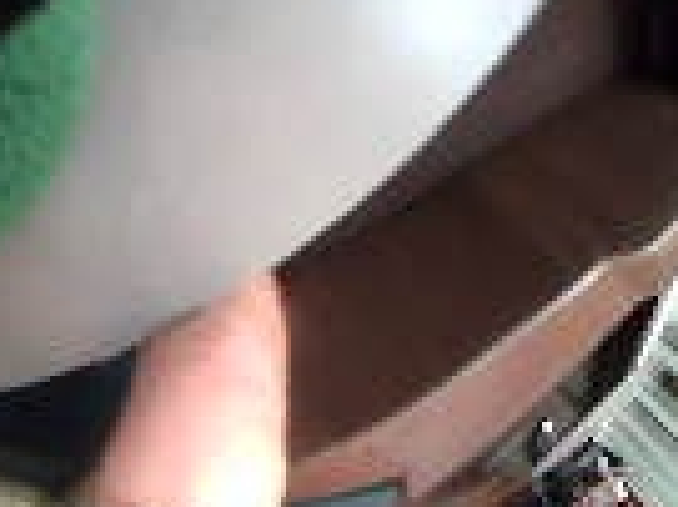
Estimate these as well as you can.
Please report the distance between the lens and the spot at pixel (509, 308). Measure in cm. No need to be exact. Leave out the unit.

49

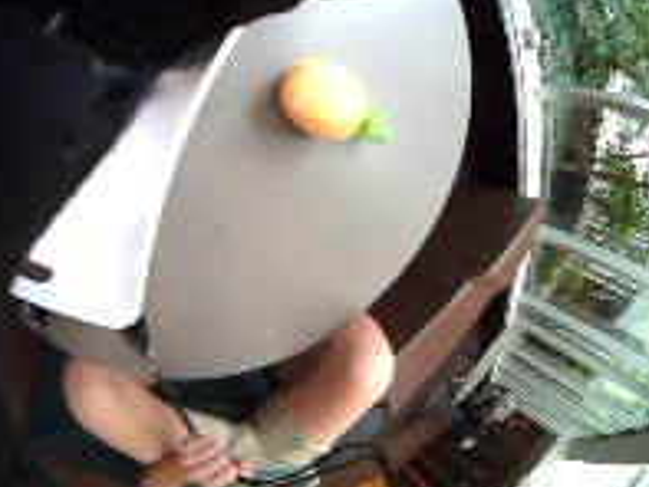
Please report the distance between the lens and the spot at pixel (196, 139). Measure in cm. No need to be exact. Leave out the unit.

25

